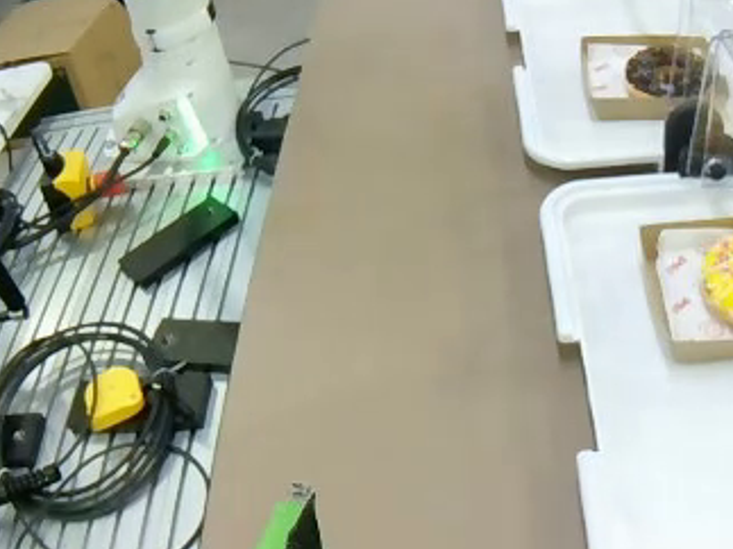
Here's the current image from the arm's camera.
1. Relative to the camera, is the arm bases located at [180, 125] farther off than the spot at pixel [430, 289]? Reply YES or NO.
YES
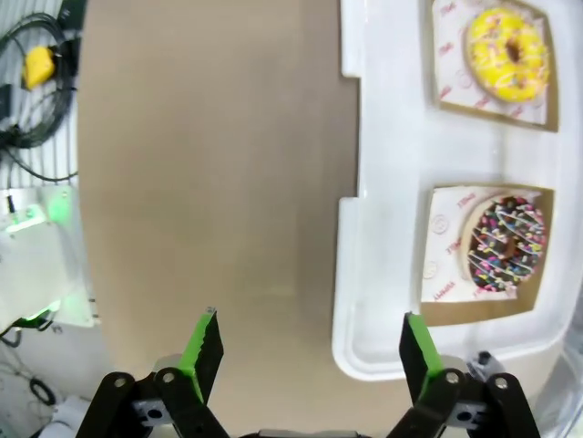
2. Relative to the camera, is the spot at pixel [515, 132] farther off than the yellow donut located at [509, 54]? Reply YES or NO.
YES
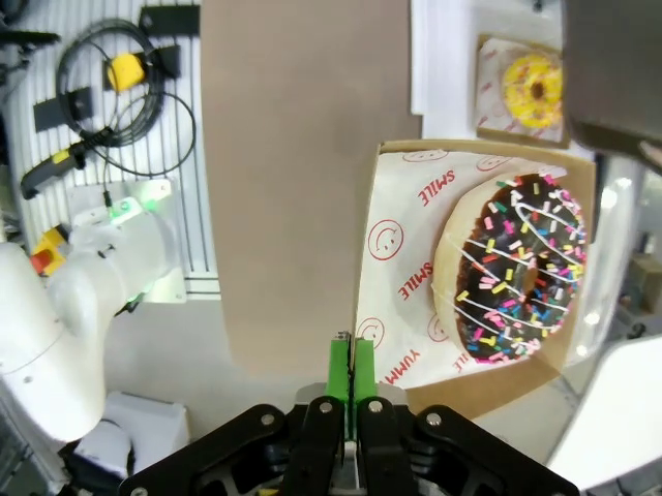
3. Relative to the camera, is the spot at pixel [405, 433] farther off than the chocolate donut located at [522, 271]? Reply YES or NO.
NO
